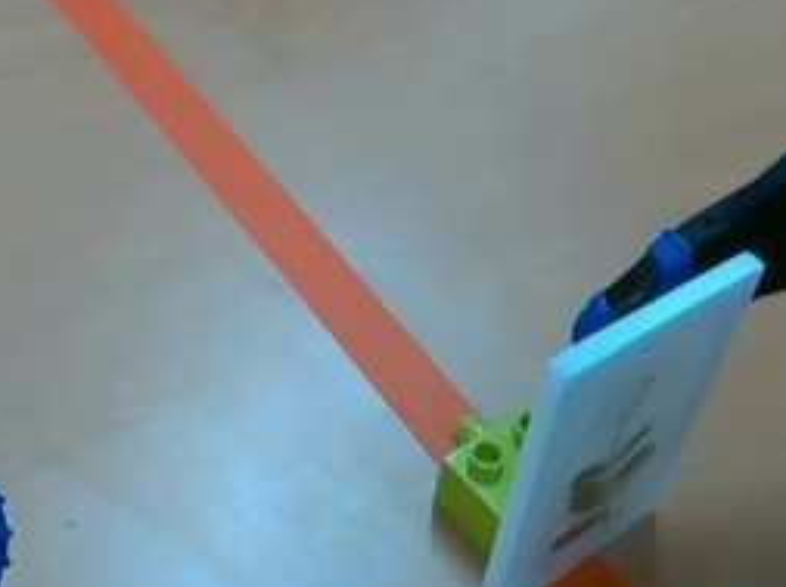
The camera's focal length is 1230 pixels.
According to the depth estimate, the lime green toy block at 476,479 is 0.298 metres from the camera.
